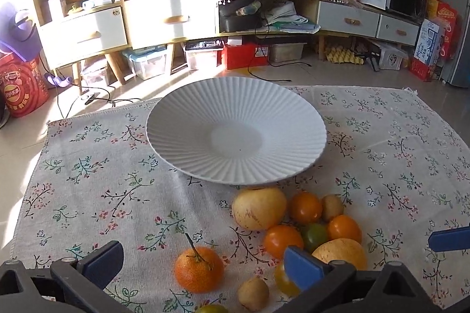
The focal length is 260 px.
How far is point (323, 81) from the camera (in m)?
1.093
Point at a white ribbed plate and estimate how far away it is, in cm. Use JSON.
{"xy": [176, 128], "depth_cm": 30.8}
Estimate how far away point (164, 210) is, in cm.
25.1
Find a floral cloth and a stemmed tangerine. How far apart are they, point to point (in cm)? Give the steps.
Floral cloth: at (99, 191), depth ≈ 27.4 cm
Stemmed tangerine: at (199, 268), depth ≈ 18.4 cm
Difference in the image plane ≈ 12.4 cm
Depth difference = 27.4 - 18.4 = 9.0 cm
Distance = √(difference in the image plane² + depth difference²) = √(12.4² + 9.0²) = 15.3 cm
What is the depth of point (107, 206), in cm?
25.9
